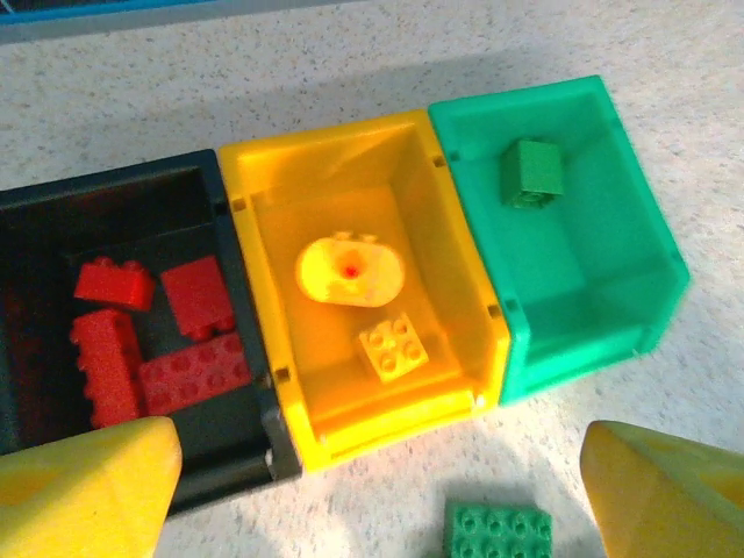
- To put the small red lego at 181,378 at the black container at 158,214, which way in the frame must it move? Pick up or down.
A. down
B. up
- B.
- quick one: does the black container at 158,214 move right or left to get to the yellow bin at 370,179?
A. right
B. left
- A.
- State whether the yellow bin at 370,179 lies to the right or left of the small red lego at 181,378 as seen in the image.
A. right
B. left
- A.
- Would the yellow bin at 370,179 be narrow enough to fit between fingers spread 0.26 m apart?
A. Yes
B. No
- A.
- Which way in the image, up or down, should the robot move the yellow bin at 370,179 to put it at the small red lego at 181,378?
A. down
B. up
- A.
